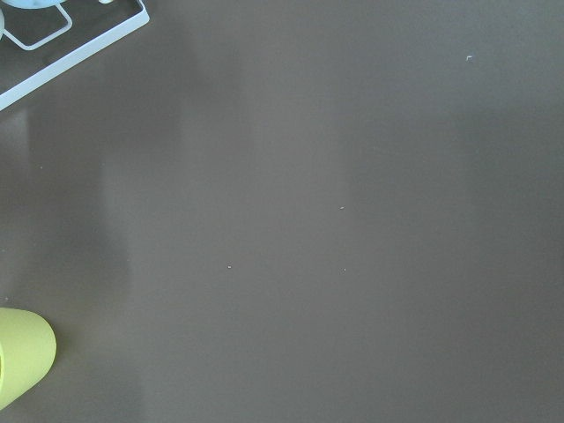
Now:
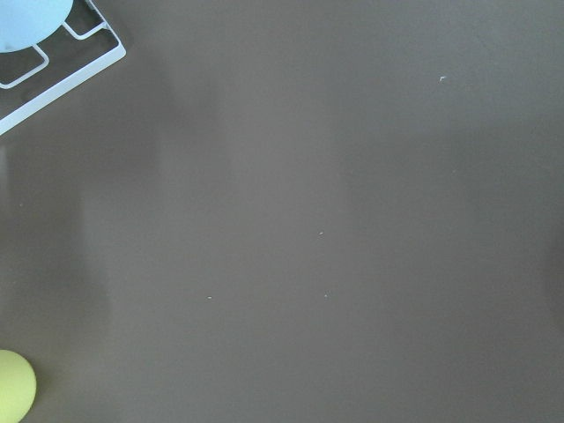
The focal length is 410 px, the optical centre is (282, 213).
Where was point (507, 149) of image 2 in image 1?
[529, 132]
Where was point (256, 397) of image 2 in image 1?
[271, 366]
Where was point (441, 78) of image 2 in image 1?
[468, 58]
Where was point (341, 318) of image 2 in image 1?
[356, 293]
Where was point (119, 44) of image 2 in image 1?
[143, 9]
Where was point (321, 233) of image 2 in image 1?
[340, 209]
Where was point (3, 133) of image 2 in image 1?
[23, 96]
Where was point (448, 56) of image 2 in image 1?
[476, 36]
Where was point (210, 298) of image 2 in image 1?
[228, 268]
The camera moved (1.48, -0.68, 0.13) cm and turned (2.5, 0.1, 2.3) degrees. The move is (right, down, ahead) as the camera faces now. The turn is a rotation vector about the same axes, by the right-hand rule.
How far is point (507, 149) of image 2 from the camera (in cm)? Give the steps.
Same point in image 1: (529, 132)
Lens distortion: small
With the camera's turn undone = (529, 132) rotated by (-2.5, -0.1, -2.3) degrees = (523, 141)
Disparity in x = 523 − 507 = 16 px
Pixels from centre = 523 − 282 = 241 px
Depth = (focal length × move right − pixels from centre × move ahead) ÷ disparity = (410 × 1.48 − 241 × 0.13) ÷ 16 = (606.8 − 31.33) ÷ 16 = 575.47 ÷ 16 = 36.0 cm
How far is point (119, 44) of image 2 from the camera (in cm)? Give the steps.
Same point in image 1: (143, 9)
Lens distortion: small
With the camera's turn undone = (143, 9) rotated by (-2.5, -0.1, -2.3) degrees = (137, 36)
Disparity in x = 137 − 119 = 18 px
Pixels from centre = 137 − 282 = -145 px
Depth = (focal length × move right − pixels from centre × move ahead) ÷ disparity = (410 × 1.48 − (-145) × 0.13) ÷ 18 = (606.8 − (-18.85)) ÷ 18 = 625.65 ÷ 18 = 34.8 cm
